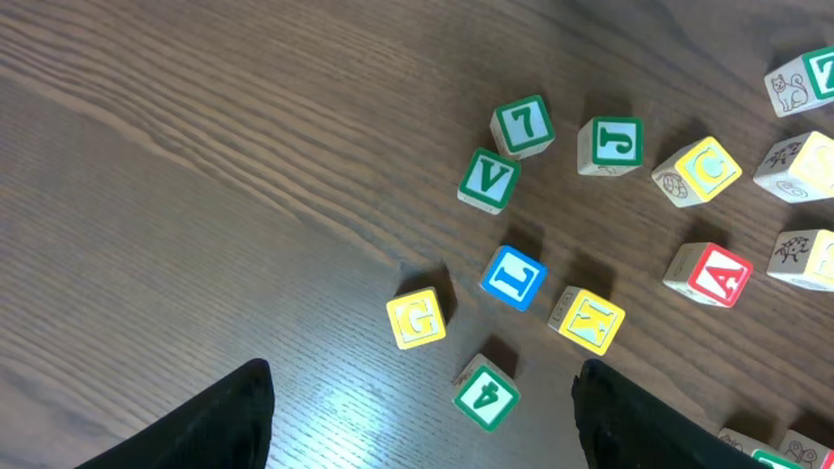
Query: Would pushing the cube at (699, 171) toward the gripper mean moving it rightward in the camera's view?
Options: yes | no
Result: no
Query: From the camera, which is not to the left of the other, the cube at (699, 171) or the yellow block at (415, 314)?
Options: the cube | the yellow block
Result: the cube
